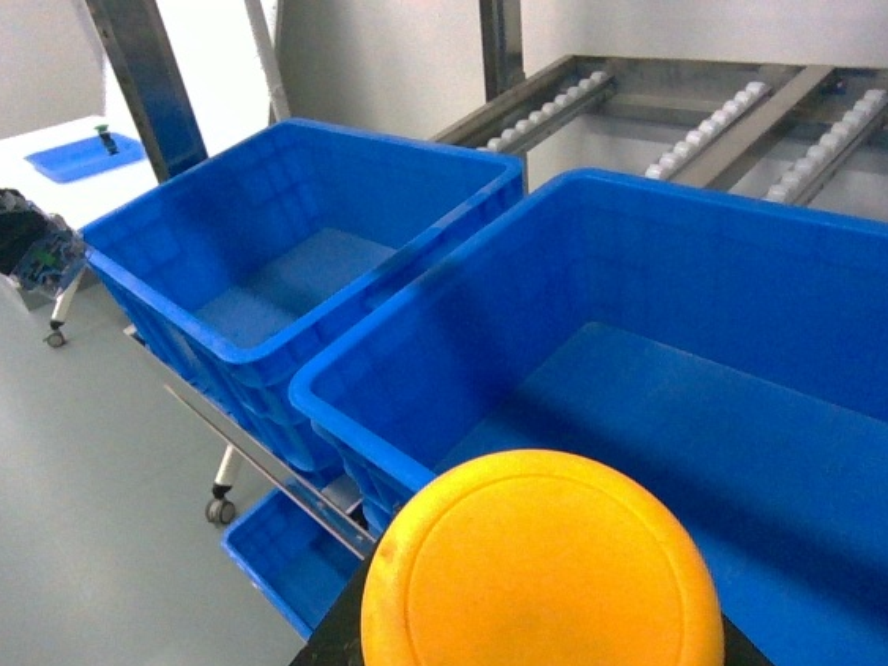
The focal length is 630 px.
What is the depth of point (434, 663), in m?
0.063
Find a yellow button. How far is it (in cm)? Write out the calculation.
Position in the image: (544, 608)
Edges: (361, 603), (718, 603)
Size in pixels = 718 − 361 = 357 px
Physical size ≈ 3.8 cm
Distance = focal length × physical size ÷ size in pixels = 630 × 3.8 ÷ 357 = 6.7 cm
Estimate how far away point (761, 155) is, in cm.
81.5
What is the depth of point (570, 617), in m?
0.065
